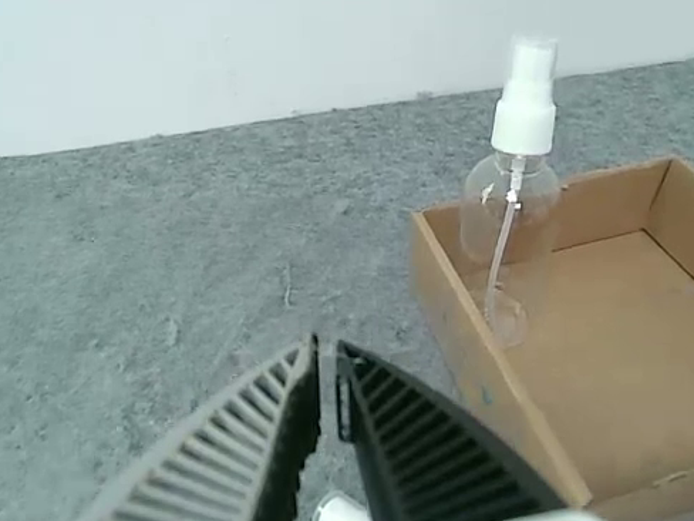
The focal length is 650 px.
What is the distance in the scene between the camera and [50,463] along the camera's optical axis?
35.0 cm

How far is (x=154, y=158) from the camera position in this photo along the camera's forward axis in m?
0.506

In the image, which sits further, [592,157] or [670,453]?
[592,157]

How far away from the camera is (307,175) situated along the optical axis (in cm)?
50.0

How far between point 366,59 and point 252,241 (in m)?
0.202

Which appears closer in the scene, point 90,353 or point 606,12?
point 90,353

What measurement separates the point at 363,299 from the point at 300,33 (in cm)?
23.3

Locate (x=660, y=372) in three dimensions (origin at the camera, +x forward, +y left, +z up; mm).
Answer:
(366, -179, -64)

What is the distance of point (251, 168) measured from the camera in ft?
1.651

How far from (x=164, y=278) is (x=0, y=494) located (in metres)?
0.152

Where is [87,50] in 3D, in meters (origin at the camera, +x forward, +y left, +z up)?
(0.492, 0.194, 0.157)

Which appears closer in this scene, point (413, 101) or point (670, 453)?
point (670, 453)

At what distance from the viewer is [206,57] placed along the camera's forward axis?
0.517 metres

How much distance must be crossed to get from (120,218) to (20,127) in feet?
0.454

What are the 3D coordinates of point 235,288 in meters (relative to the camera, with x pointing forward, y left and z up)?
(0.432, 0.074, -0.018)

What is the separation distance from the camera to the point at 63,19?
473 mm

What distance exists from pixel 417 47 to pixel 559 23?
0.130 metres

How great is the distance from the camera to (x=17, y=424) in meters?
0.361

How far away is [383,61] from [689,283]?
12.02 inches

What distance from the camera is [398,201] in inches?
19.16

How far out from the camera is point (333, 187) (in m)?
0.496
